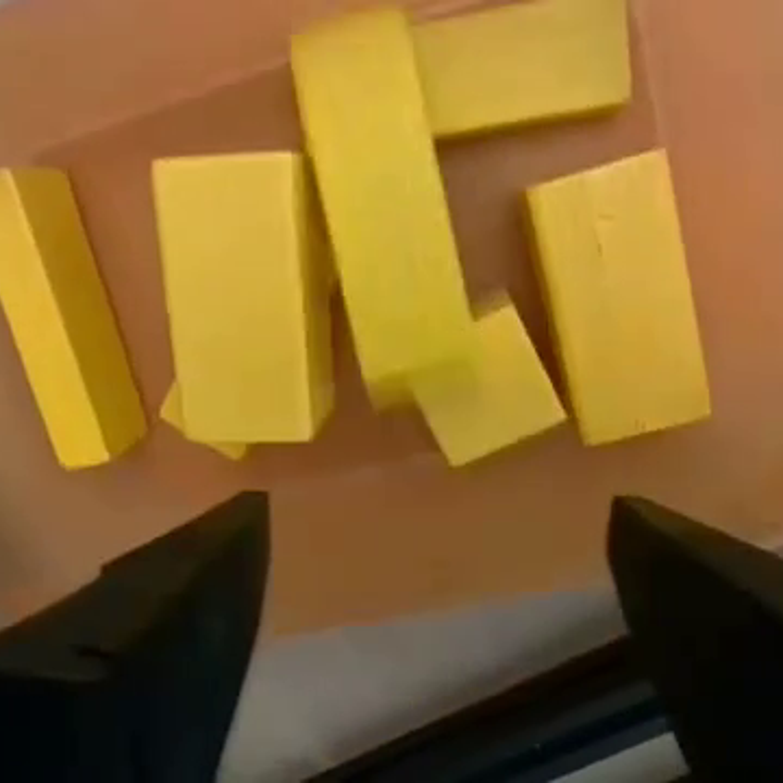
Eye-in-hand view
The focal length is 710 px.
- Is the orange bin at [90, 85] still farther away than 4 cm along the line the tool tip is pointing? Write 1 for yes and 0 for no.
- 1
- Lateral offset direction of the yellow block at [18, 199] relative to the TCP: left or right?
- Left, no doubt.
- How far do I need to slide sideways to line up with the orange bin at [90, 85]?
- From here, 8.9 cm to the left.
- What forward advance puts the fingertips level with the yellow block at [18, 199]?
- Something like 7.9 cm.
